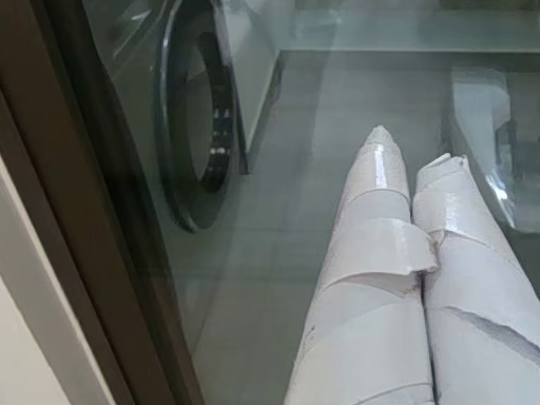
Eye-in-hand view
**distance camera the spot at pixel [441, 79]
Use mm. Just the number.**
721

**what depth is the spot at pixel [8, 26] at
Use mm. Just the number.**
729

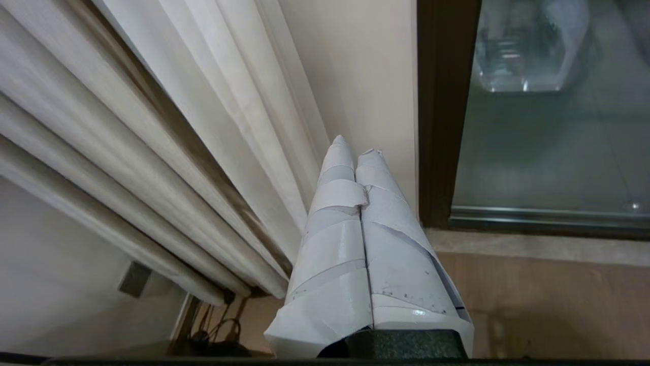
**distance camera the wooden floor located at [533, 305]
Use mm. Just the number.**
1071

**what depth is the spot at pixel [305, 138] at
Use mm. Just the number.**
578

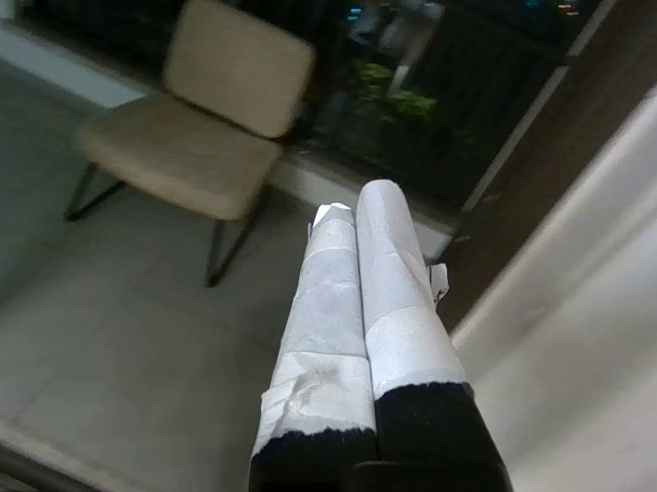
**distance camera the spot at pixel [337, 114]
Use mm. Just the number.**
2257

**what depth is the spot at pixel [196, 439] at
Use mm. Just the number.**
1406

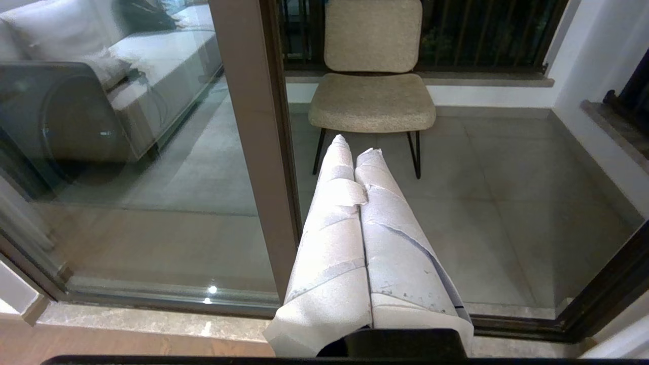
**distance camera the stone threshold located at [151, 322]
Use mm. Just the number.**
1250

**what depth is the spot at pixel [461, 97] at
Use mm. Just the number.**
2325

